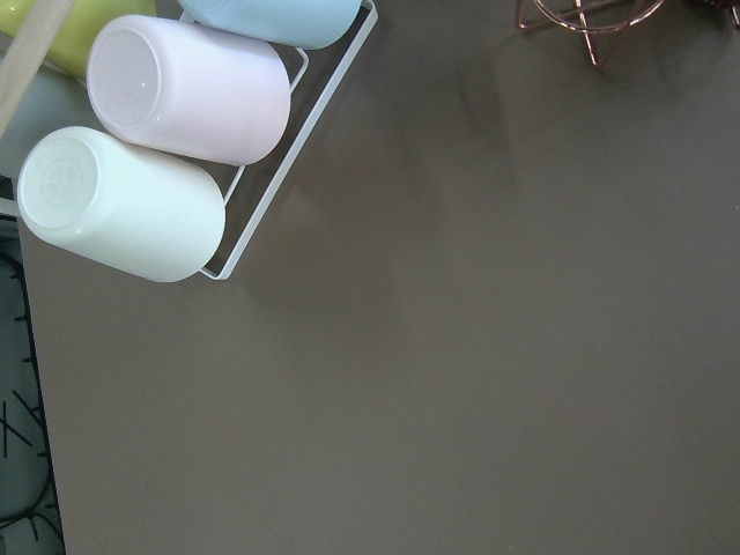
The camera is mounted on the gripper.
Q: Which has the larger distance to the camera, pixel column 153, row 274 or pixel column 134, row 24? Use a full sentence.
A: Between pixel column 153, row 274 and pixel column 134, row 24, the greater distance from the camera belongs to pixel column 153, row 274.
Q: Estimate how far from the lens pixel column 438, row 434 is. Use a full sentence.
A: The picture puts pixel column 438, row 434 at a depth of 0.38 m.
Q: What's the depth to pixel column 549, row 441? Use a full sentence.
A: The depth of pixel column 549, row 441 is 0.36 m.
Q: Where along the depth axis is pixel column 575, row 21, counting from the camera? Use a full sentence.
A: The depth at pixel column 575, row 21 is 0.37 m.
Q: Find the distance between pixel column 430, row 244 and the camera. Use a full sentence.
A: The z-distance from the camera to pixel column 430, row 244 is 0.38 m.
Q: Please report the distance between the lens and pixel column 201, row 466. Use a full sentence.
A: In camera coordinates, pixel column 201, row 466 has a depth of 0.41 m.
